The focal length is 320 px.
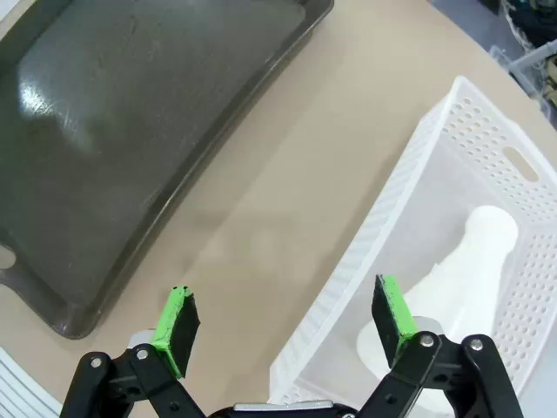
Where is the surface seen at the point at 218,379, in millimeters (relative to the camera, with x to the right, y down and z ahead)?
(-50, 134, 234)

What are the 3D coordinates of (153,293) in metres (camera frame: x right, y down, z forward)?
(-0.101, 0.061, 0.234)

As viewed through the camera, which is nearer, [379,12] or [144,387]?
[144,387]

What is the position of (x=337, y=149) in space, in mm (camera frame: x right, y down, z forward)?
(49, -57, 264)

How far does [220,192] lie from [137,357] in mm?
173

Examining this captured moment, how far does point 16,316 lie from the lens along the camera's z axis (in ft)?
0.693

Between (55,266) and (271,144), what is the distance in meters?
0.214

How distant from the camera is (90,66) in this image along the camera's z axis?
238 mm

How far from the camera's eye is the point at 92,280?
0.223 meters

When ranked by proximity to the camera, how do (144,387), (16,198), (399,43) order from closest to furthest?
(144,387) → (16,198) → (399,43)

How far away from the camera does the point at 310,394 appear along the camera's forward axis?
23.2 cm

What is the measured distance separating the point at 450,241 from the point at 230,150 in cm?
22.0

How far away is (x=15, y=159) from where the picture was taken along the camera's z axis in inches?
8.67

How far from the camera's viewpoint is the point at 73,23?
0.238 meters

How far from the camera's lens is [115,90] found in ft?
0.785

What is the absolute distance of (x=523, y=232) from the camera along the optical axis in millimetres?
289

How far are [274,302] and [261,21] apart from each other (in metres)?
0.256

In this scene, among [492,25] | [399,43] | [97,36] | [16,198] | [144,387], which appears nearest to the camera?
[144,387]

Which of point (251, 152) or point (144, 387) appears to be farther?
point (251, 152)

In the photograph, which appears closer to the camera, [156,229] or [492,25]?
[156,229]

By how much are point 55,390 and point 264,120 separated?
31.8 cm

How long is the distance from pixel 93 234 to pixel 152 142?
0.090 metres

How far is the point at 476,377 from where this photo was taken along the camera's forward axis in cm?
7.2
